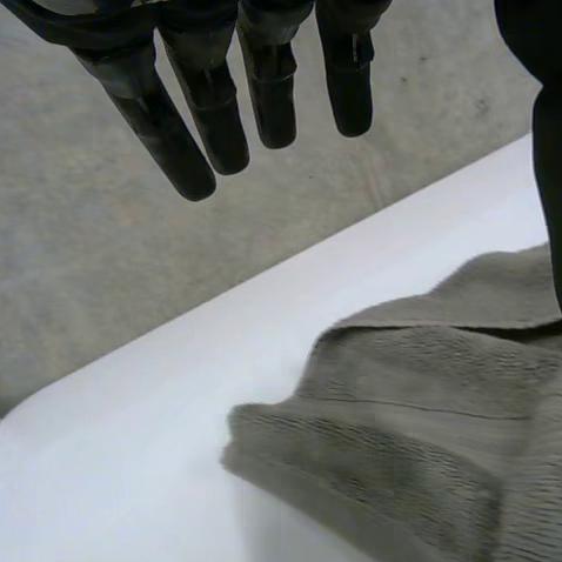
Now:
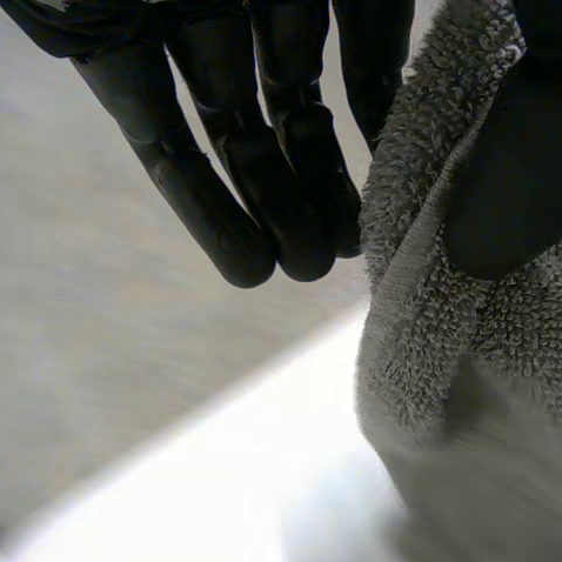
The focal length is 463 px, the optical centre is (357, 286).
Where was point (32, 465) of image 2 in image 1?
[20, 343]
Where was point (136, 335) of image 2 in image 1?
[113, 243]
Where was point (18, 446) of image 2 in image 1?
[9, 326]
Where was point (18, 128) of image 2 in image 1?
[11, 50]
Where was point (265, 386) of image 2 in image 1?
[220, 295]
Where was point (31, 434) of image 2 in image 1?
[20, 317]
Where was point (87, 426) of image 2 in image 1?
[68, 315]
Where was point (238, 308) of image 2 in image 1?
[201, 228]
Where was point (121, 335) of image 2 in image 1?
[99, 242]
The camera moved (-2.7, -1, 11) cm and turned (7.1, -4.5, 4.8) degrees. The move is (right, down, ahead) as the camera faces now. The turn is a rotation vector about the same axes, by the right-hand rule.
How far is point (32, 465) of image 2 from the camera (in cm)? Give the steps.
Match in image 1: (20, 343)
Lens distortion: small
Without the rotation = (20, 343) rotated by (-7.1, 4.5, -4.8) degrees = (73, 424)
Shift in x = 73 - 32 = 41 px
Pixels from centre = 73 - 357 = -284 px
Depth = (focal length * move right - pixels from centre * move ahead) / shift = (463 * (-2.7) - (-284) * 11) / 41 = (-1250.1 - (-3124)) / 41 = 1873.9 / 41 = 45.7 cm
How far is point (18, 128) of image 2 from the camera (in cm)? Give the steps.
Match in image 1: (11, 50)
Lens distortion: small
Without the rotation = (11, 50) rotated by (-7.1, 4.5, -4.8) degrees = (65, 153)
Shift in x = 65 - 18 = 47 px
Pixels from centre = 65 - 357 = -292 px
Depth = (focal length * move right - pixels from centre * move ahead) / shift = (463 * (-2.7) - (-292) * 11) / 47 = (-1250.1 - (-3212)) / 47 = 1961.9 / 47 = 41.7 cm
